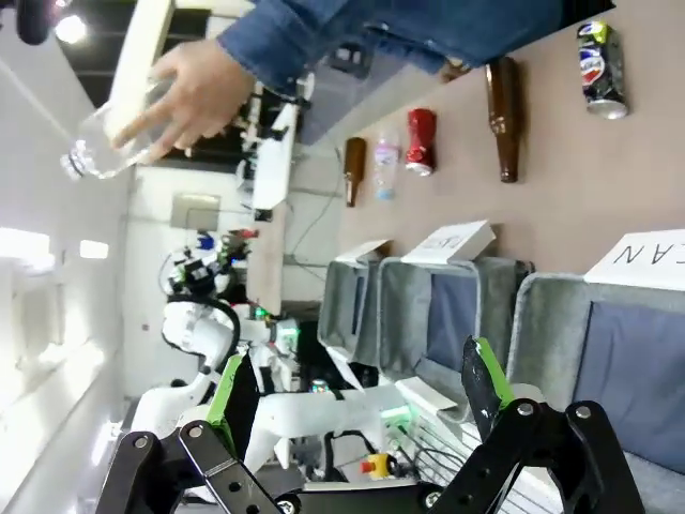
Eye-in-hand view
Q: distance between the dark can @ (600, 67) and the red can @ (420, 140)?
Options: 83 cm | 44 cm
44 cm
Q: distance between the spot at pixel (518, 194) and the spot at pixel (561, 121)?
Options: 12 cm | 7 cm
12 cm
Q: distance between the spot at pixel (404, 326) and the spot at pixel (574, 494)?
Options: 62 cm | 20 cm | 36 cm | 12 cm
62 cm
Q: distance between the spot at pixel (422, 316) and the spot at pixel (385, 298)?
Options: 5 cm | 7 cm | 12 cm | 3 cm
7 cm
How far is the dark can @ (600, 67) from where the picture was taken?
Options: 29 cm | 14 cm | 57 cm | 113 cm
29 cm
